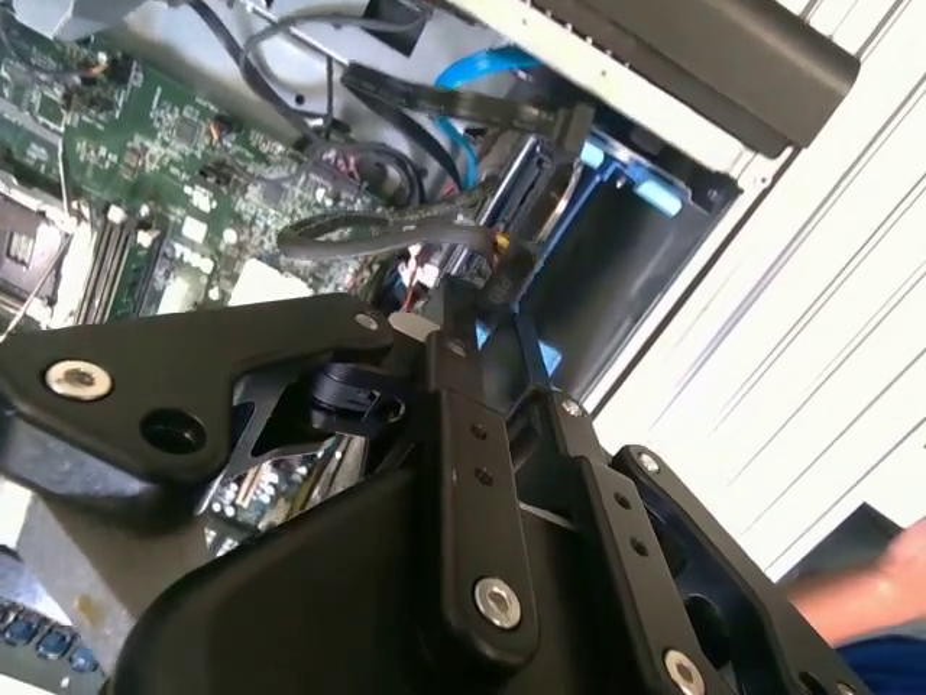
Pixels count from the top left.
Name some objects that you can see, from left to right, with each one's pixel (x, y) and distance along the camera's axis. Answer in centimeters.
- green circuit board: [207, 193], 34.7 cm
- black cable: [255, 177], 34.0 cm
- black cable: [381, 154], 33.0 cm
- blue cable: [483, 62], 18.2 cm

